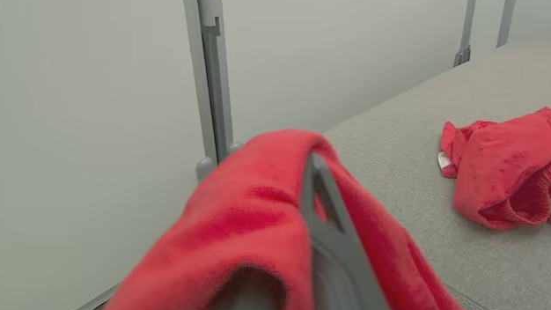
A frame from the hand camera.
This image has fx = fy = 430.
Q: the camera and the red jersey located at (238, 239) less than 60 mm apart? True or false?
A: false
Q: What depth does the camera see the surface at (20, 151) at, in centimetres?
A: Close to 61.2 cm.
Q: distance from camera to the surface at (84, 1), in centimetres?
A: The depth is 60.2 cm.
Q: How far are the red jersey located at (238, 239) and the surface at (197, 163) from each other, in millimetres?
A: Estimated: 783 mm.
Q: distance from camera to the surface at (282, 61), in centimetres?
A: It's 91.2 cm away.
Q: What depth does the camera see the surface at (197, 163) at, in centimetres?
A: Maybe 84.8 cm.
